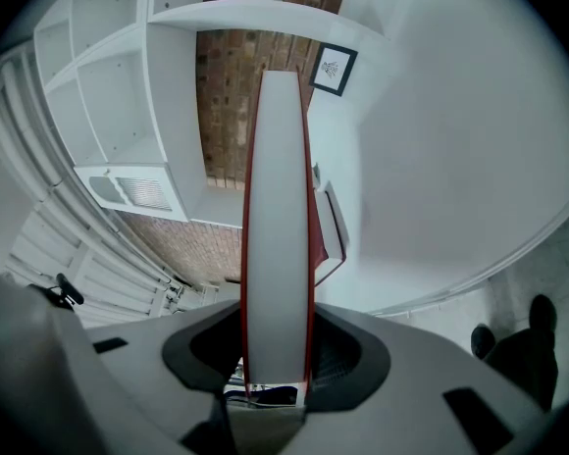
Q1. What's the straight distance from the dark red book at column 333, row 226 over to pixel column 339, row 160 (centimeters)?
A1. approx. 17.8 cm

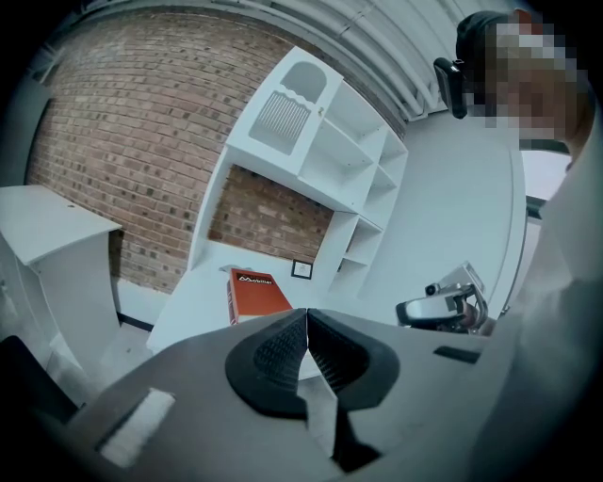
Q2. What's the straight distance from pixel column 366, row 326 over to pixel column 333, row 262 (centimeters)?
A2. approx. 78.0 cm

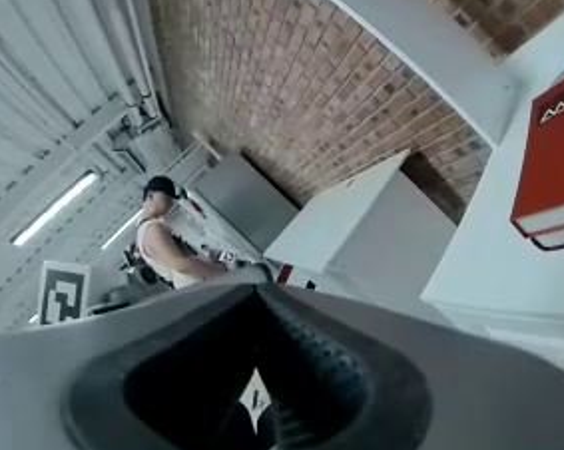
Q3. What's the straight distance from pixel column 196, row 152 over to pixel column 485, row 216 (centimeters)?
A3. approx. 323.1 cm

